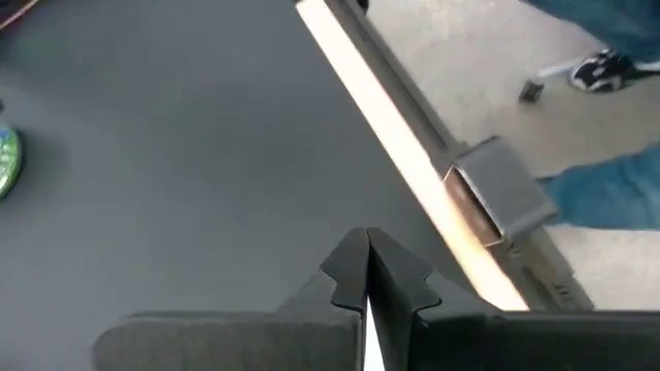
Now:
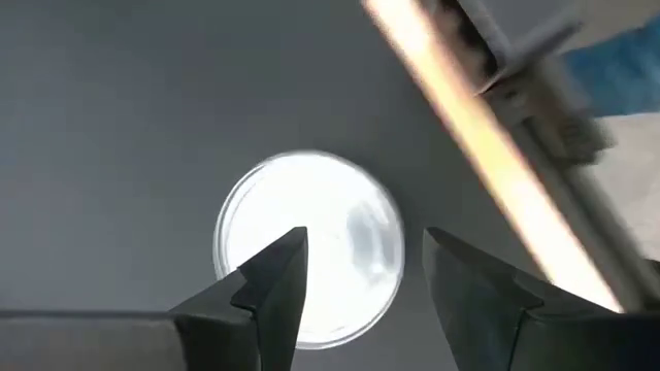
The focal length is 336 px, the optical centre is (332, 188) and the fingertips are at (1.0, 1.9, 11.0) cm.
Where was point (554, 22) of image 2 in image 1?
[536, 215]
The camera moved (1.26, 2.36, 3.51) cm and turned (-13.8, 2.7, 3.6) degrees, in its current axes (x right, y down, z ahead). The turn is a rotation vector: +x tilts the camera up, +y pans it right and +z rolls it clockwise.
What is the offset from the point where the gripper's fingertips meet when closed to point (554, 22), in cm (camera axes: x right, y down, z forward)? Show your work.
In image 1: (536, 215)
Lens distortion: small
Without the rotation = (536, 215) rotated by (13.8, -2.7, -3.6) degrees = (516, 122)
Shift in y = 122 − 22 = 100 px
Pixels from centre = 122 − 188 = -66 px
Depth = (focal length × move down − pixels from centre × move ahead) / shift = (336 × 2.36 − (-66) × 3.51) / 100 = (792.96 − (-231.66)) / 100 = 1024.62 / 100 = 10.2 cm
Right of the camera = (x − centre x) × depth / focal length = (554 − 332) × 10.2 / 336 = 6.7 cm
Down from the camera = (y − centre y) × depth / focal length = (22 − 188) × 10.2 / 336 = -5.0 cm
Offset = (right, down, depth) − fingertips = (6.7, -5.0, 10.2) − (1.0, 1.9, 11.0) = (5.7, -6.9, -0.8) cm
Between the fingers? no
